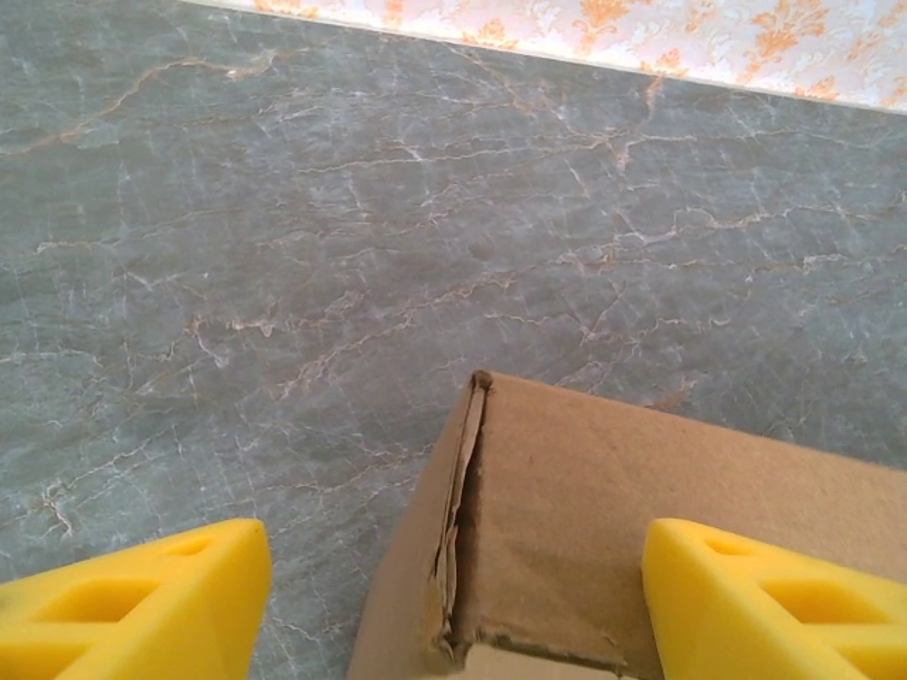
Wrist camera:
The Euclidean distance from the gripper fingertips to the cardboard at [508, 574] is 10 mm.
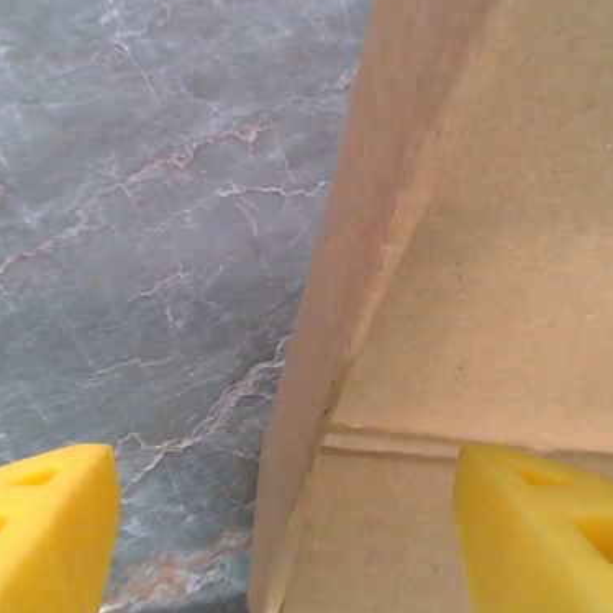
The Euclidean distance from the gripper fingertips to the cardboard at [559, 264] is 73 mm.
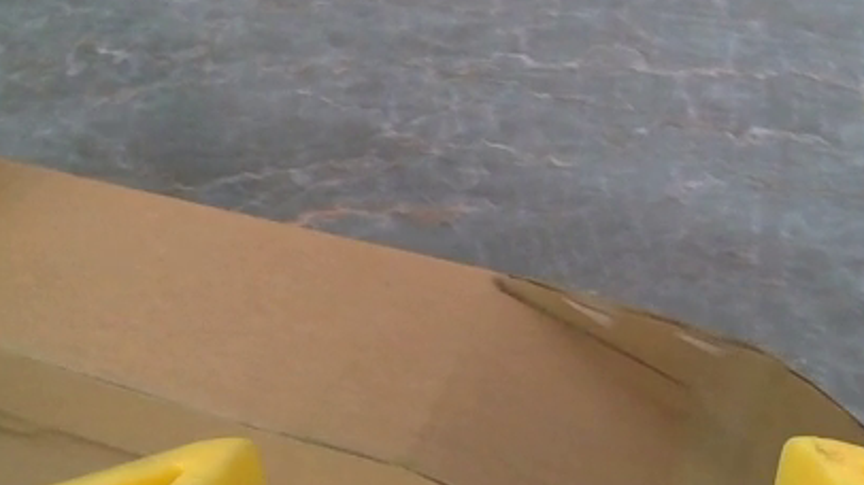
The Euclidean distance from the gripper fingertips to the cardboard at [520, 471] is 71 mm.
